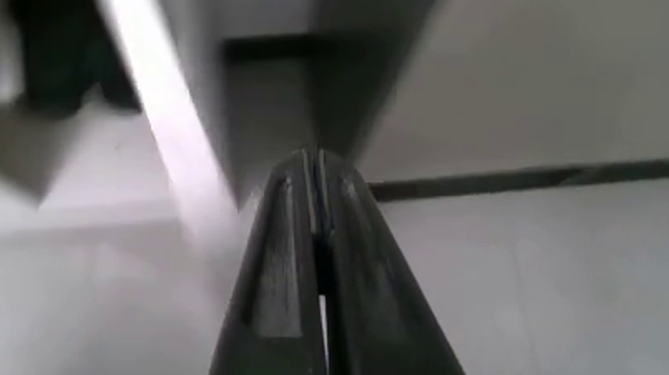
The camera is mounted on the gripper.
Not the pixel distance, the real one: how far is pixel (4, 324) from pixel (105, 307)?
A. 36 centimeters
B. 4 centimeters
C. 9 centimeters
D. 18 centimeters

D

I want to know how far pixel (482, 254) is from the camera.
A. 99 centimeters
B. 201 centimeters

A

What's the depth to pixel (4, 311)?
A. 130 centimeters
B. 56 centimeters
C. 85 centimeters
D. 37 centimeters

C

Camera distance of pixel (4, 324)?
A. 56 centimeters
B. 86 centimeters
C. 130 centimeters
D. 199 centimeters

B

What's the as-the-crow-flies distance from pixel (4, 311) to pixel (482, 254)?
A. 83 centimeters
B. 54 centimeters
C. 35 centimeters
D. 127 centimeters

A

Camera-to-pixel (566, 204) range?
A. 102 centimeters
B. 67 centimeters

A

Say which is more distant from the camera: pixel (580, 291) or pixel (105, 307).
A. pixel (105, 307)
B. pixel (580, 291)

B

